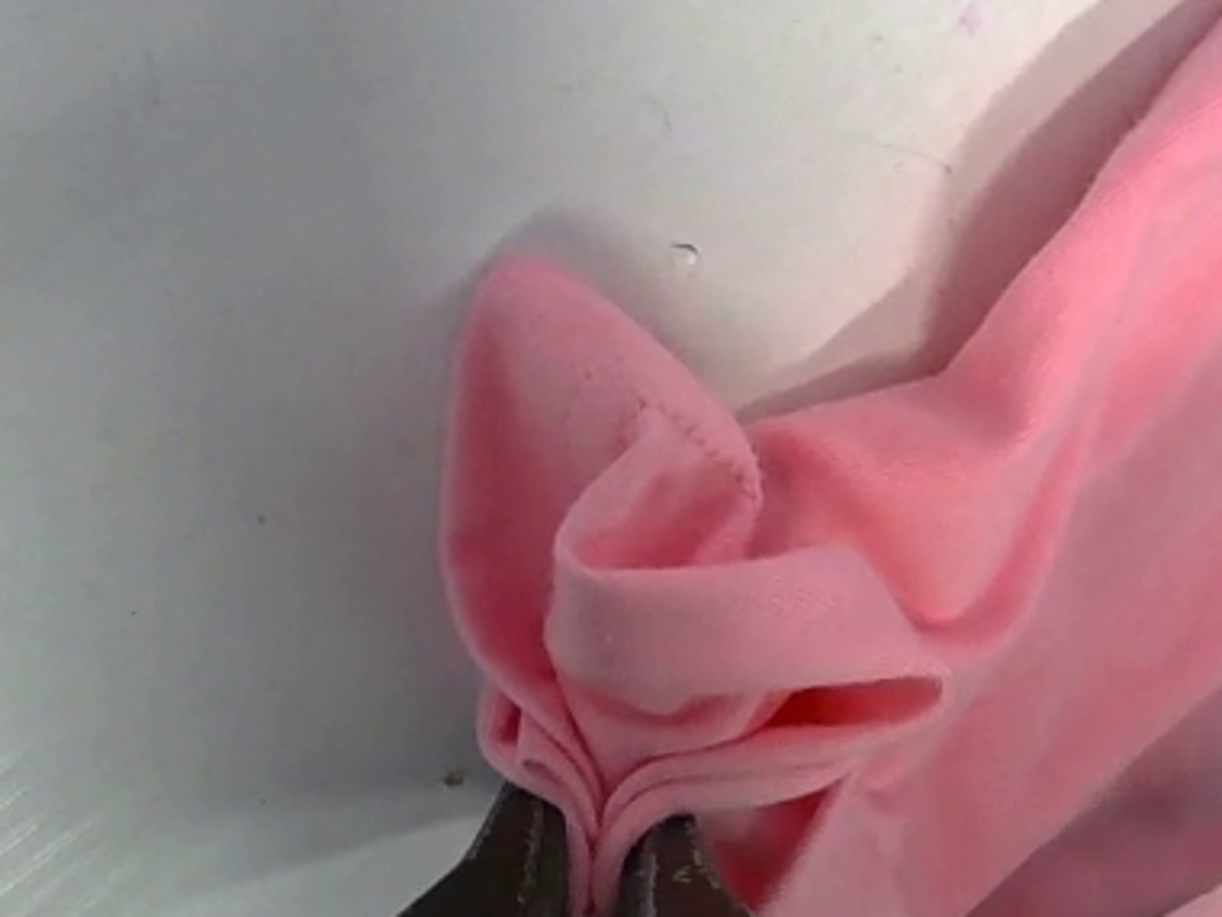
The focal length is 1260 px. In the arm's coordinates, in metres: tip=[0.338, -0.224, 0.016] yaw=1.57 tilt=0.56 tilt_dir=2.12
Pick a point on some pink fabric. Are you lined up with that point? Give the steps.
Pink fabric: pixel (1037, 654)
Going straight down, the gripper lands at: (600, 775)
Gap right in the picture ≈ 0.064 m
Gap up in the picture ≈ 0.001 m
Picture right, in the arm's axes = (cos(yaw), sin(yaw)) = (cos(1.57), sin(1.57)) = (0.001, 1.000)
Picture up, in the arm's axes = (-sin(yaw), cos(yaw)) = (-1.000, 0.001)
Move = gap right × picture right + gap up × picture up = 0.064 × (0.001, 1.000) + 0.001 × (-1.000, 0.001) = (-0.001, 0.064) m
New position = tip + move = (0.338, -0.224) + (-0.001, 0.064) = (0.337, -0.160) m
Distance to move = √((-0.001)² + 0.064²) = 0.064 m
Lined up (within 0.02 m)? 0.064 ≥ 0.02, so no
